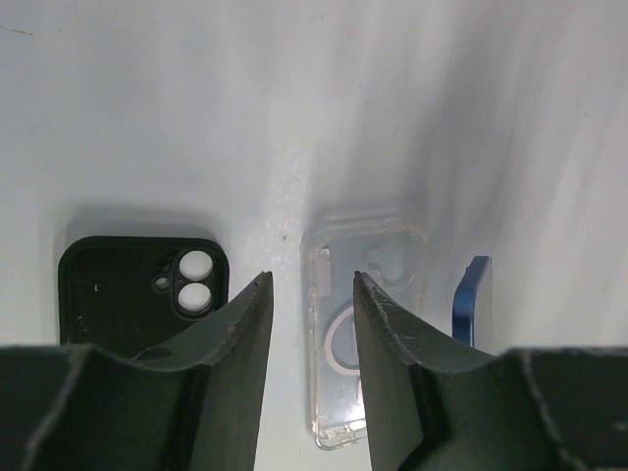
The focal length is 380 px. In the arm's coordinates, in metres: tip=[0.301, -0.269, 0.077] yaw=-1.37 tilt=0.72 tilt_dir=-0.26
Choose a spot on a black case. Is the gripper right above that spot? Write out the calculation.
Black case: pixel (137, 289)
Going straight down, the gripper lands at: (267, 241)
Gap right in the picture ≈ -0.066 m
Gap up in the picture ≈ -0.017 m
Picture right, in the arm's axes = (cos(yaw), sin(yaw)) = (cos(-1.37), sin(-1.37)) = (0.199, -0.980)
Picture up, in the arm's axes = (-sin(yaw), cos(yaw)) = (0.980, 0.199)
Move = gap right × picture right + gap up × picture up = -0.066 × (0.199, -0.980) + (-0.017) × (0.980, 0.199) = (-0.030, 0.061) m
Goal = tip + move = (0.301, -0.269) + (-0.030, 0.061) = (0.271, -0.208) m
Length of the move = √((-0.030)² + 0.061²) = 0.068 m
Lined up (within 0.02 m)? 0.068 ≥ 0.02, so no
